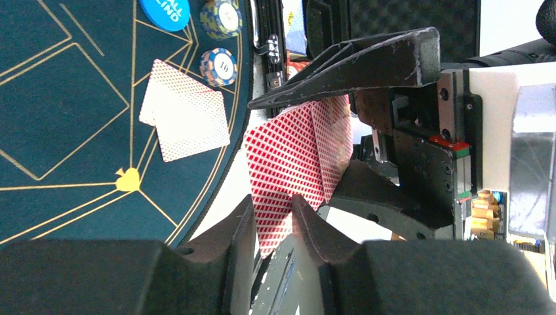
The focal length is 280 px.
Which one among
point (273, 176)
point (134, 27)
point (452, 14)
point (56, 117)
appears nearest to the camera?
point (273, 176)

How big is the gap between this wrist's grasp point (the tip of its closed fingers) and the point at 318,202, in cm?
3.6

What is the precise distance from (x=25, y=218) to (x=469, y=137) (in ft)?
0.909

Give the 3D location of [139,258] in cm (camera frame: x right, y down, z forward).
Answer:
(-1.6, 1.1, 3.2)

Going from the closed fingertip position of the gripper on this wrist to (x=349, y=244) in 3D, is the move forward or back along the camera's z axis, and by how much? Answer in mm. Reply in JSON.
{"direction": "back", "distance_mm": 71}

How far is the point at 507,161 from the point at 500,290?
118mm

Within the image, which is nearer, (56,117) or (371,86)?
(371,86)

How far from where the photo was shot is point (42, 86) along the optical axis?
19.9 cm

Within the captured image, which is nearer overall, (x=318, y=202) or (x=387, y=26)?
(x=318, y=202)

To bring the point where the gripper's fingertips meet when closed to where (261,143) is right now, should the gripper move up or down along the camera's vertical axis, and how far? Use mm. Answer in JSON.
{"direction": "up", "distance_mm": 26}

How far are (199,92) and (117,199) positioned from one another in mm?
135

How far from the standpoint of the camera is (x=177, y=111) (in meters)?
0.285

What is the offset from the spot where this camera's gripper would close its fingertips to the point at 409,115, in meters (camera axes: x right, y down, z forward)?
(0.083, -0.047, 0.024)

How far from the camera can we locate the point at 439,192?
0.483ft

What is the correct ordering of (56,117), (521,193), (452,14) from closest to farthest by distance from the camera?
1. (521,193)
2. (56,117)
3. (452,14)

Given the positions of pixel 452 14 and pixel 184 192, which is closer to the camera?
pixel 184 192

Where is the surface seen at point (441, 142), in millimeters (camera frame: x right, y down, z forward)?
(81, -9, 140)

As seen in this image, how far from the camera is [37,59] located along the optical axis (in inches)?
7.72

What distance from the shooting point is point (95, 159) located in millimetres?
227

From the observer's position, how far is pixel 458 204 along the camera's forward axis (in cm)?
14.0

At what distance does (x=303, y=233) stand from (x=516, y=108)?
0.254 feet

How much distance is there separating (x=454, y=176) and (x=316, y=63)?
0.114 metres

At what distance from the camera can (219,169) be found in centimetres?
33.2

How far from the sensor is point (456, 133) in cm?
13.3

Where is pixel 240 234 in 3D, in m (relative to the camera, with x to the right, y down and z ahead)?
(-0.012, 0.023, 0.088)

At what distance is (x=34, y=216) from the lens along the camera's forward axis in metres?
0.197

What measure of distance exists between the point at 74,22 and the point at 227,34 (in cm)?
14.1
